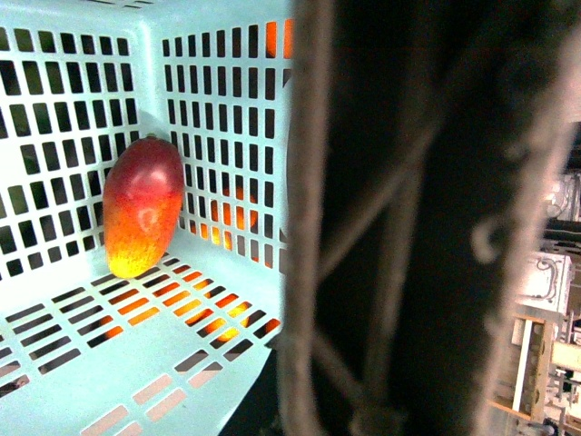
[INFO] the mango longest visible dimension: 11 cm
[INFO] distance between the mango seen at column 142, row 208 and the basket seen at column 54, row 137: 8 cm
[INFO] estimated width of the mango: 6 cm
